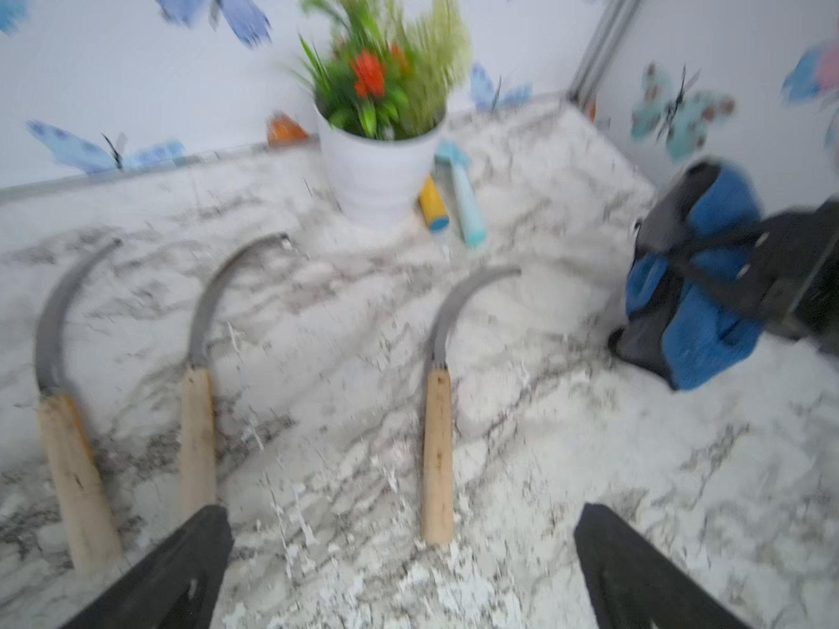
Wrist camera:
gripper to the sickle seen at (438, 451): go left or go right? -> Right, I think.
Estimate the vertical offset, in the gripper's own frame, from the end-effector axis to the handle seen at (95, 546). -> The gripper should go 13.9 cm down.
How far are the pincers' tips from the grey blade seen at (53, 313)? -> Looks like 38.8 cm.
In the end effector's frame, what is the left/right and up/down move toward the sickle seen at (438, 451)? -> Move the gripper 3.4 cm right and 12.7 cm down.
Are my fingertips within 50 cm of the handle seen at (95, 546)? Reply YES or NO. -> YES
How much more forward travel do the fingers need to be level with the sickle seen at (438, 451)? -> It's 14.6 cm.
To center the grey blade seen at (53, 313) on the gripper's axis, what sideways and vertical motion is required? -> It's 31.1 cm left and 5.1 cm down.
